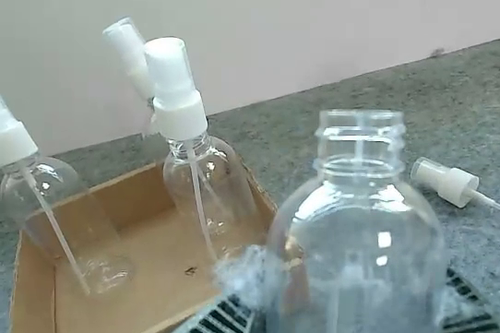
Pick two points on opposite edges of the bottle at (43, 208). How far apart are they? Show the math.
Actual size ≈ 4.2 cm
Edges: (23, 229), (77, 176)
Size in pixels = √((77 - 23)² + (229 - 176)²) = 76 px
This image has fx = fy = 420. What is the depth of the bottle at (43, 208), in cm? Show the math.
Depth = focal length · actual size / size in pixels = 420 · 4.2 / 76 = 23.2 cm
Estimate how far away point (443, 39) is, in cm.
43.8
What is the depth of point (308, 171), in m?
0.34
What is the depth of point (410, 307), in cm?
10.2
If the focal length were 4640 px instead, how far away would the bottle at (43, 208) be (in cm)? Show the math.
Depth = focal length · actual size / size in pixels = 4640 · 4.2 / 76 = 256.4 cm
